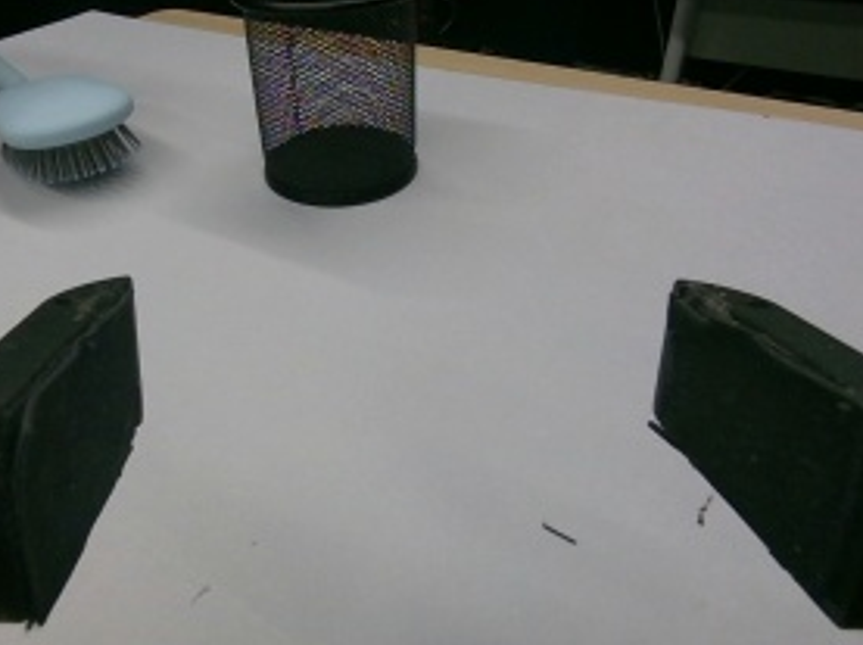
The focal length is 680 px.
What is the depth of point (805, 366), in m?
0.07
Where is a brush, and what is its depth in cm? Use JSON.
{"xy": [57, 116], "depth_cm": 34.5}
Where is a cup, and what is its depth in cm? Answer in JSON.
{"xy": [328, 10], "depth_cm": 28.0}
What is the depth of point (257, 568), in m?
0.19
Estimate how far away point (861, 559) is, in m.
0.07
